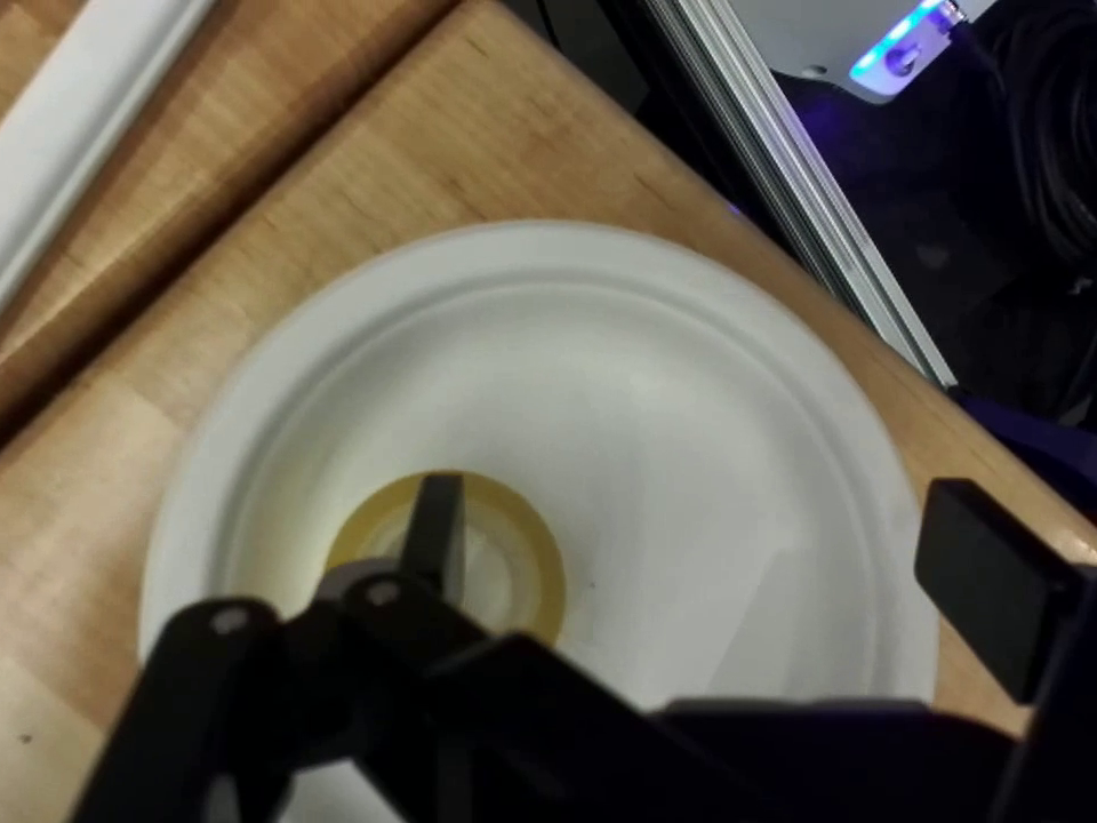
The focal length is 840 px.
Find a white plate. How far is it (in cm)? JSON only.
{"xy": [698, 504], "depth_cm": 18.2}
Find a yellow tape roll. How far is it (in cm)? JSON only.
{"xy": [542, 572], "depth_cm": 17.2}
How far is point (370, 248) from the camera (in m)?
0.19
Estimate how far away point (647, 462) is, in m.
0.18
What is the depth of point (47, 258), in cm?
17.3
